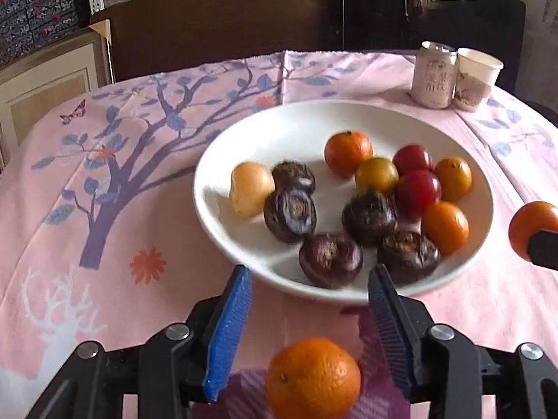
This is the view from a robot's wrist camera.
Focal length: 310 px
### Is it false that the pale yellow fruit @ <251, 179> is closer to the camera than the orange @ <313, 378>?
yes

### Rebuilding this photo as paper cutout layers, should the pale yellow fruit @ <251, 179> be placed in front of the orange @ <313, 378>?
no

